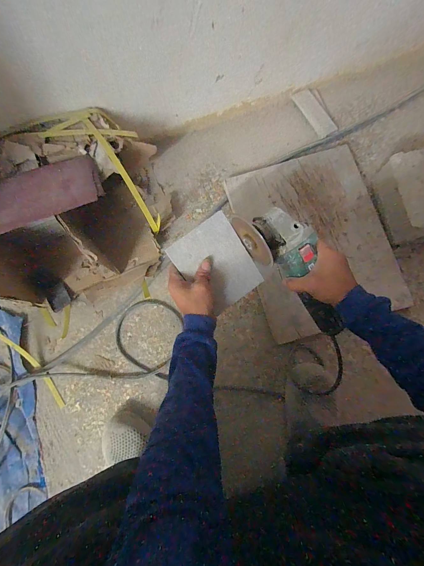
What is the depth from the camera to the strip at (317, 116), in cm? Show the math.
Edge pixels: (299, 91), (330, 134)
Actual size parallel to the image plane ≈ 14.5 cm
Size in pixels = √((330 - 299)² + (134 - 91)²) = 53 px
Focal length ≈ 250 px
Depth = focal length × actual size / size in pixels = 250 × 14.5 / 53 = 68.4 cm
